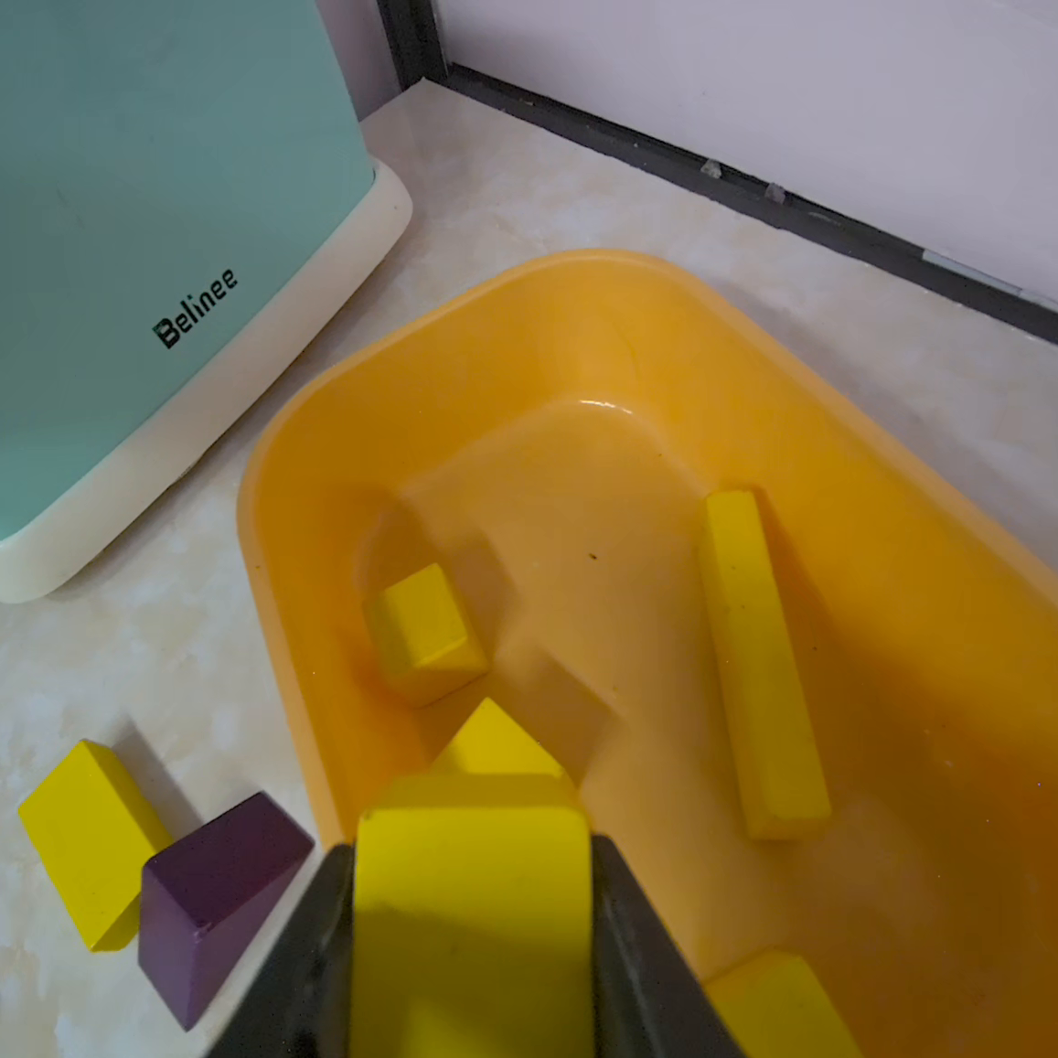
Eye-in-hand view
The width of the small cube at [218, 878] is 3.8cm.
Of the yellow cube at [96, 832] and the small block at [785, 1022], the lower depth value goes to the small block.
